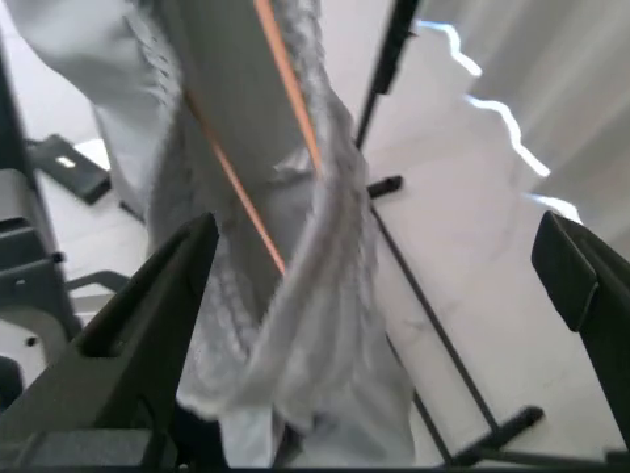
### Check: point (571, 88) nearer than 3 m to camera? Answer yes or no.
Yes.

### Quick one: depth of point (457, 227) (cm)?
123.2 cm.

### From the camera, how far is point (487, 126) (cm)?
140.7 cm.

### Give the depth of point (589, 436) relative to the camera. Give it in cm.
101.9 cm.

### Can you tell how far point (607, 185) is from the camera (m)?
1.131 m.

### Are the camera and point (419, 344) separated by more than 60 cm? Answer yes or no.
Yes.

